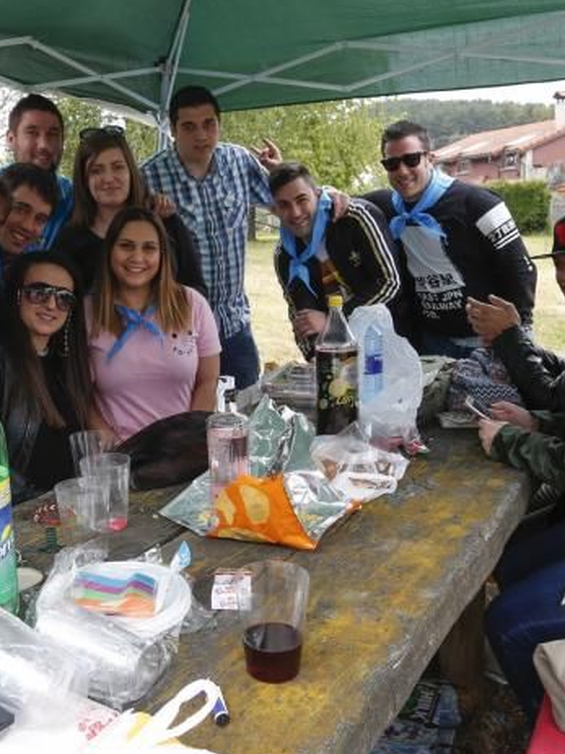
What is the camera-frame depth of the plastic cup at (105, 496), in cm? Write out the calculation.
Edge pixels: (105, 451), (105, 532)
Physical size parallel to the image plane ~ 20.0 cm
Apparent size = 532 - 451 = 81 px
Focal length ~ 800 px
Depth = focal length * physical size / apparent size = 800 * 20.0 / 81 = 197.5 cm
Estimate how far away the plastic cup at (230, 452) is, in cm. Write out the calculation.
Edge pixels: (212, 414), (214, 503)
Physical size parallel to the image plane ~ 23.1 cm
Apparent size = sqrt((214 - 212)**2 + (503 - 414)**2) = 89 px
Depth = focal length * physical size / apparent size = 800 * 23.1 / 89 = 207.6 cm
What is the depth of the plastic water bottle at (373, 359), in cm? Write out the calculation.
Edge pixels: (372, 325), (370, 401)
Physical size parallel to the image plane ~ 25.0 cm
Apparent size = sqrt((372 - 370)**2 + (401 - 325)**2) = 76 px
Depth = focal length * physical size / apparent size = 800 * 25.0 / 76 = 263.2 cm
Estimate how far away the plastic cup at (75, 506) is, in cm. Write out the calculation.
Edge pixels: (75, 477), (75, 542)
Physical size parallel to the image plane ~ 15.9 cm
Apparent size = 542 - 477 = 65 px
Depth = focal length * physical size / apparent size = 800 * 15.9 / 65 = 195.7 cm
